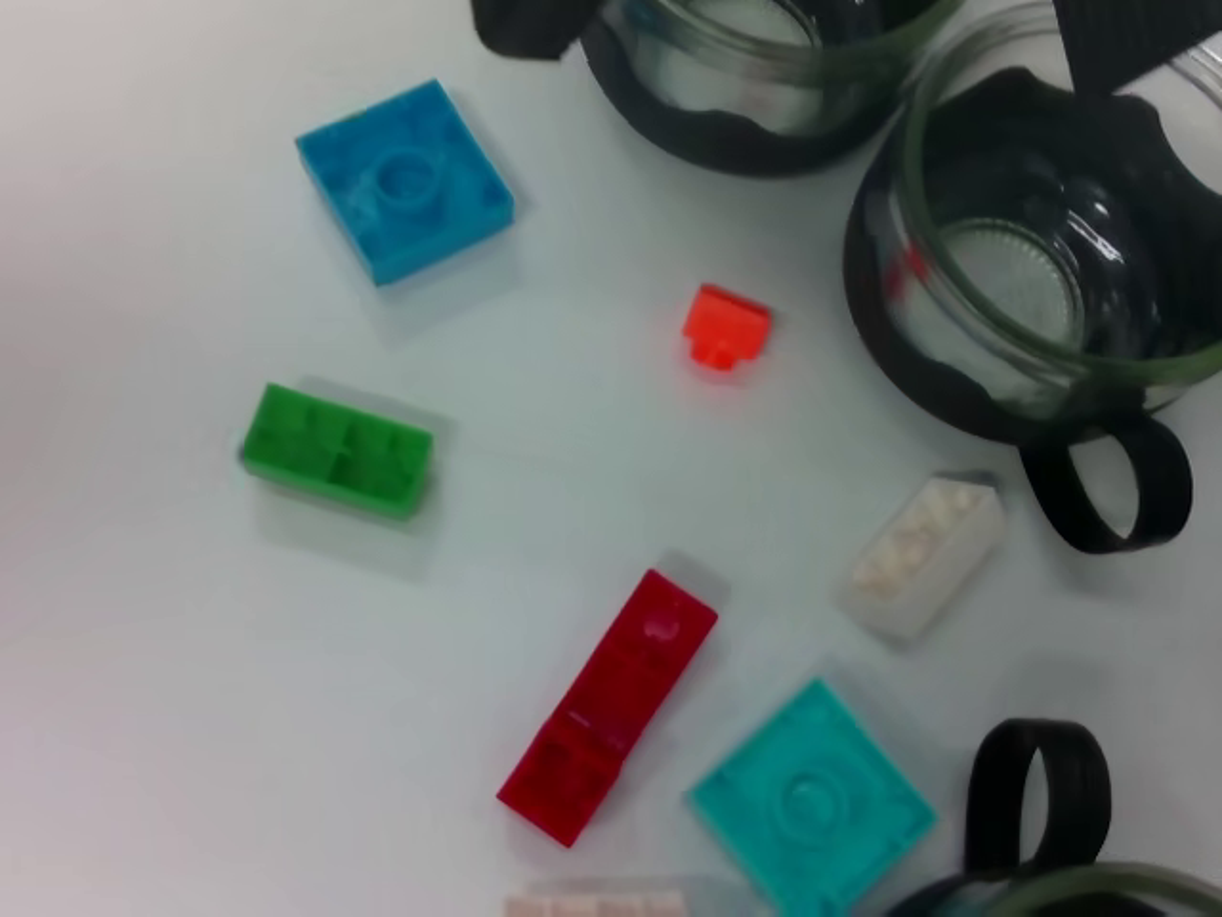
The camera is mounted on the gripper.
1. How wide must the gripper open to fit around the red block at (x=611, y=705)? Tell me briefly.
Just about 1.5 cm.
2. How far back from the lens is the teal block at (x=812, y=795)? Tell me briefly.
Somewhere near 20.1 cm.
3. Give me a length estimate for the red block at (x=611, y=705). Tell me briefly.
4.8 cm.
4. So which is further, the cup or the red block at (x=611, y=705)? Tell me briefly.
The cup, I'd say.
